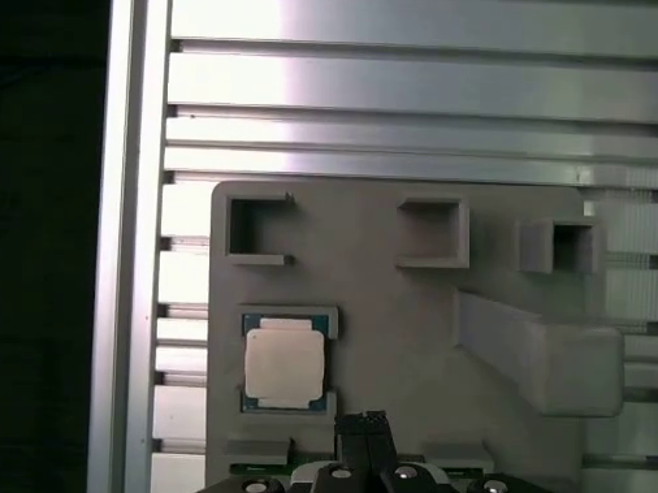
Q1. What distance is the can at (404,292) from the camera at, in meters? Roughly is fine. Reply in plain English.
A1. There isn't a can in this view.

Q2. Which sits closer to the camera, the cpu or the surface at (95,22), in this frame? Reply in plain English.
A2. The cpu.

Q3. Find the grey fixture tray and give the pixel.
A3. (367,308)

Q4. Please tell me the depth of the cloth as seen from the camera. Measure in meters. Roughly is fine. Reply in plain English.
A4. I can't see the cloth here.

